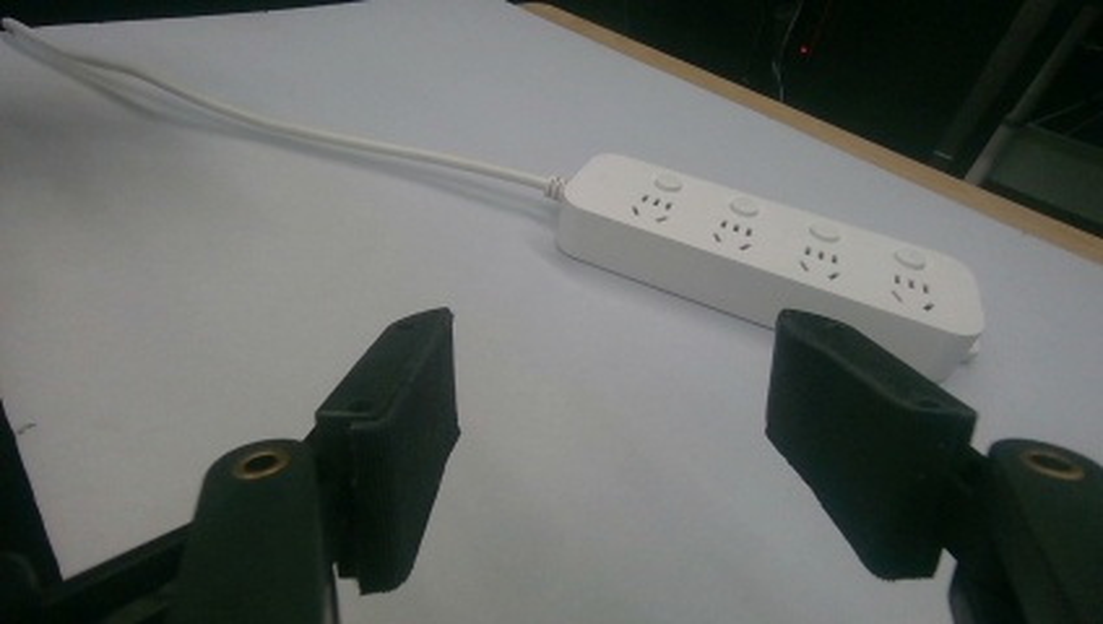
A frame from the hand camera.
physical length of the strip at pixel (768, 253) ... 7.5 in
the strip at pixel (768, 253) distance to camera ... 10.3 in
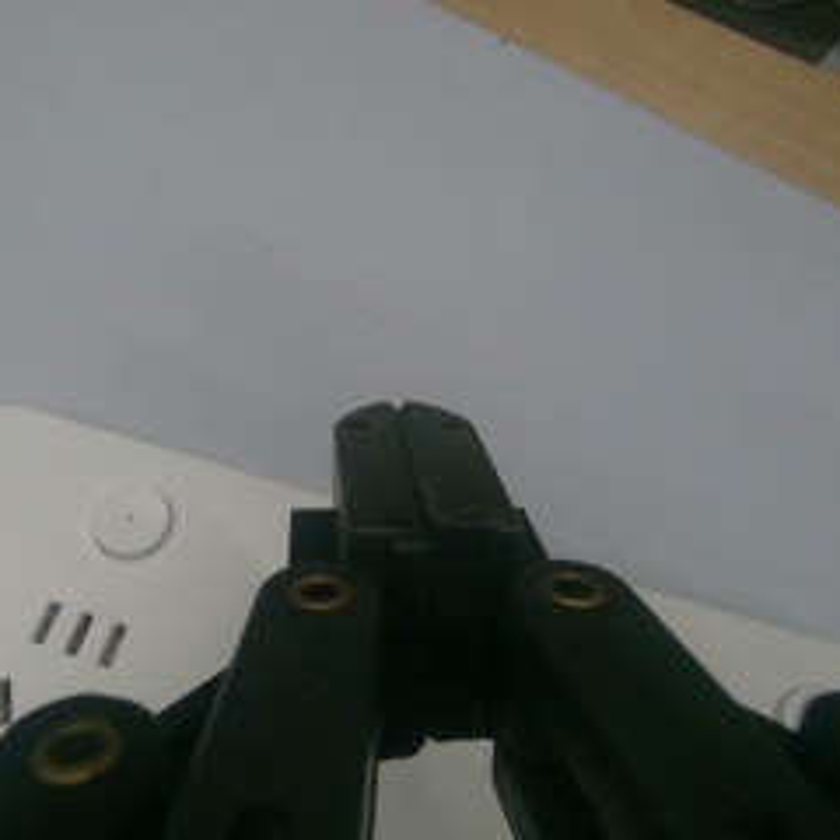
the round button at pixel (131, 523) distance to camera ... 5.6 in
